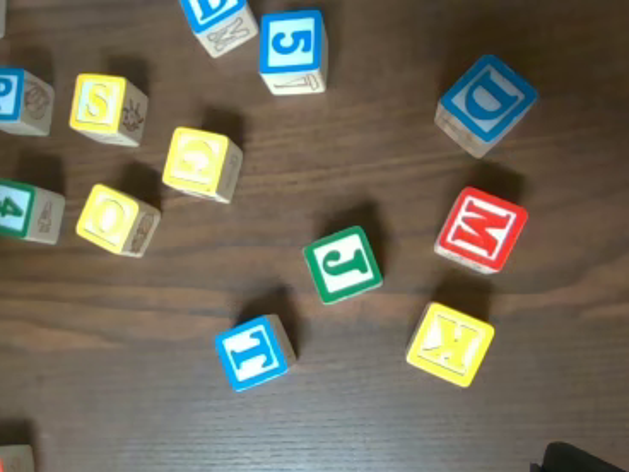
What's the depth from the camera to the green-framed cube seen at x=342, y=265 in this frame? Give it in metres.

0.264

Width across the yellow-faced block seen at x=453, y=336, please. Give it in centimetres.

3.1

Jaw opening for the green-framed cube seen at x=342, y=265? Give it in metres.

0.030

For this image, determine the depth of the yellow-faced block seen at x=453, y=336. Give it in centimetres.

25.0

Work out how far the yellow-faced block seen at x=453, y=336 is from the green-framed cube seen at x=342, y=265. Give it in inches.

2.3

